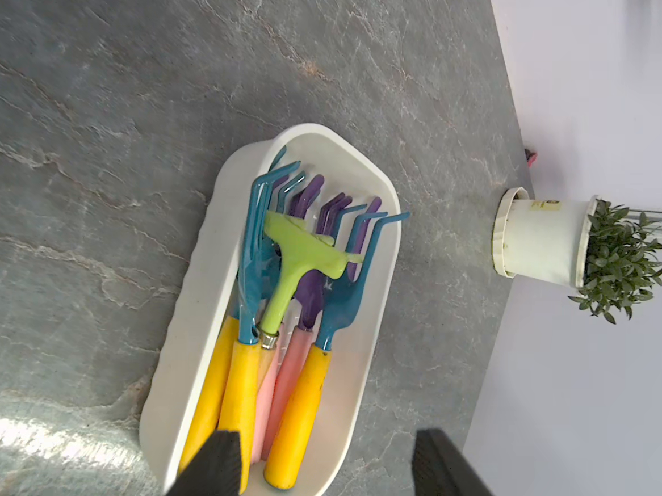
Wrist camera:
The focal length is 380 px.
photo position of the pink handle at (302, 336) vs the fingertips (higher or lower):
Higher.
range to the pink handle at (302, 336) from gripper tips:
21.4cm.
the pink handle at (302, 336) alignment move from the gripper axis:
Left 1.4cm, then down 12.0cm.
